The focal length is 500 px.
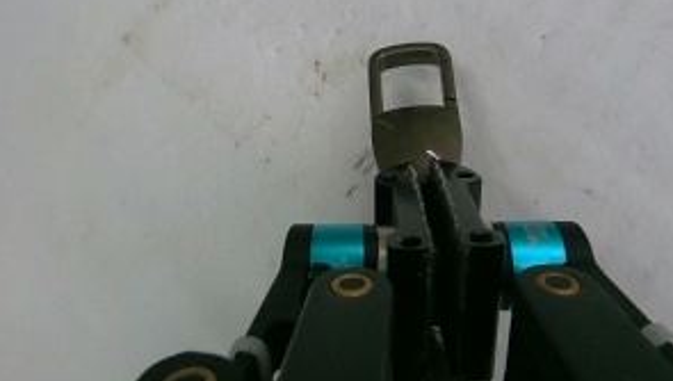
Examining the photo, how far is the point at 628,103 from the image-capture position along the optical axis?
0.120m

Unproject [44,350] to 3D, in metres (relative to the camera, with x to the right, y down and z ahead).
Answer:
(-0.087, 0.048, 0.154)

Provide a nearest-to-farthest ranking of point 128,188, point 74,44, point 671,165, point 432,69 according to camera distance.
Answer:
point 671,165 < point 432,69 < point 128,188 < point 74,44

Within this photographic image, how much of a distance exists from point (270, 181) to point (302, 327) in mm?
85

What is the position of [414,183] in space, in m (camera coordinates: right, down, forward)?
(0.016, -0.001, 0.098)

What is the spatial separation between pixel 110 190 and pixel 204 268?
0.043m

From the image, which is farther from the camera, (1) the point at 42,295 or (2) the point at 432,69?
(1) the point at 42,295

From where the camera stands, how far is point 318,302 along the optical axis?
0.222 feet

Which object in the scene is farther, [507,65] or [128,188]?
[128,188]

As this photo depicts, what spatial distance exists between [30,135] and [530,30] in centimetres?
16.5

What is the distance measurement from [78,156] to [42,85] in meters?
0.034

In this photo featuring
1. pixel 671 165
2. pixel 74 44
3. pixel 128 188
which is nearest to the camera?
pixel 671 165

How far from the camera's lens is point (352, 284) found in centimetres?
7.3

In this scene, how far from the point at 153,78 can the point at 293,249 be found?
0.105 metres

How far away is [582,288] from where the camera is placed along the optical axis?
0.067m

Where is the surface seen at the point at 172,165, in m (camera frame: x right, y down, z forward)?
(-0.050, -0.008, 0.155)

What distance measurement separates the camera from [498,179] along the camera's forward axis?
0.126m

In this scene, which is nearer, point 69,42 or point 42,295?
point 42,295

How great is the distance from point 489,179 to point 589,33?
48 millimetres

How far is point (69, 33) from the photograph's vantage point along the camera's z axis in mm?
182

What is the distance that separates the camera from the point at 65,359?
151 mm

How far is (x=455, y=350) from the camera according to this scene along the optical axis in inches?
3.22

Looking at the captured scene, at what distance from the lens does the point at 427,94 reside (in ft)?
0.449
